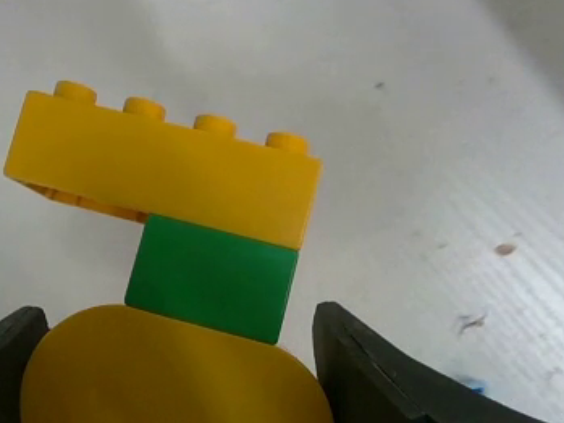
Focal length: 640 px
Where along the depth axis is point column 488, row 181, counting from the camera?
0.226 metres.
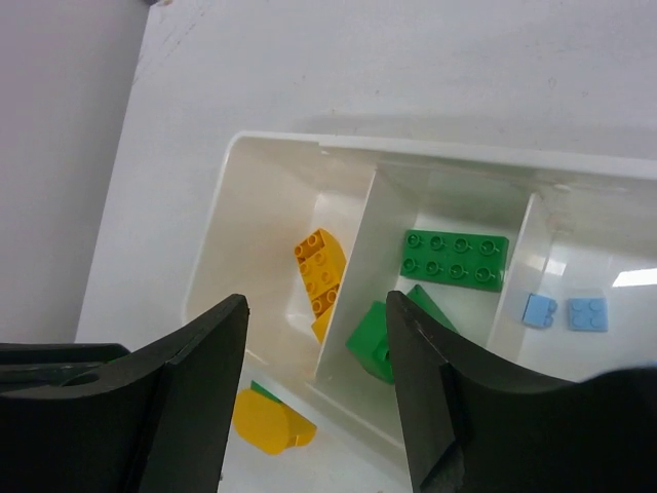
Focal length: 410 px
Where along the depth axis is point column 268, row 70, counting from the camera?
0.414 metres.
